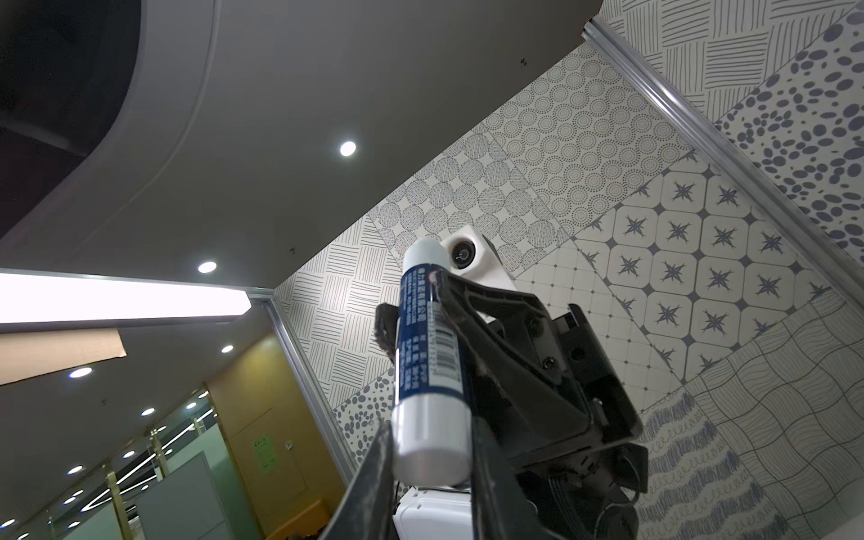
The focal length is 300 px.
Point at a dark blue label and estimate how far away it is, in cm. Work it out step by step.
Position in the image: (427, 344)
Opposite edges: (397, 334), (453, 331)
Apparent size = sqrt((453 - 397)**2 + (334 - 331)**2) = 56 px
True size ~ 2.0 cm
Depth = focal length * true size / apparent size = 300 * 2.0 / 56 = 10.7 cm
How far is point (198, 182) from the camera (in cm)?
181.4
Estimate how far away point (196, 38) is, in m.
1.314
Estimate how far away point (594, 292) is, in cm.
64.5
